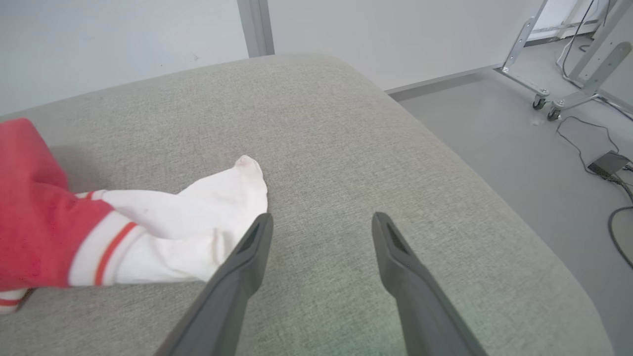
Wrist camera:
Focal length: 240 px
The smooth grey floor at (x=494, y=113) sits 88.0 centimetres from the camera.
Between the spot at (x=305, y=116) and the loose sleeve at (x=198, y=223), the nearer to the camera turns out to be the loose sleeve at (x=198, y=223).
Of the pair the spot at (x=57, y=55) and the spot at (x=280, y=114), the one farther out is the spot at (x=57, y=55).
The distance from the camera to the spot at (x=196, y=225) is 16.0 centimetres.
